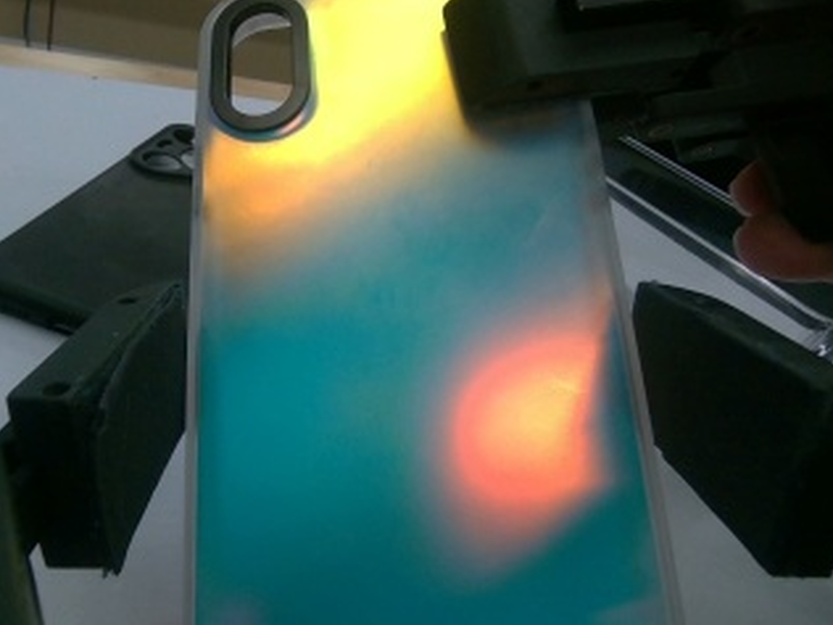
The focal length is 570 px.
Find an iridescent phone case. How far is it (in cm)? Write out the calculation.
Pixel: (423, 476)
Opposite edges: (191, 308), (623, 308)
Size in the image = 623 - 191 = 432 px
Real size ≈ 6.4 cm
Distance from the camera = focal length × real size / size in the image = 570 × 6.4 / 432 = 8.4 cm
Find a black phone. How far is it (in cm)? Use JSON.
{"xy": [101, 246], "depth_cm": 21.0}
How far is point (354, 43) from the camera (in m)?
0.095
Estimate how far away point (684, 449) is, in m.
0.086
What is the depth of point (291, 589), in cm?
7.4
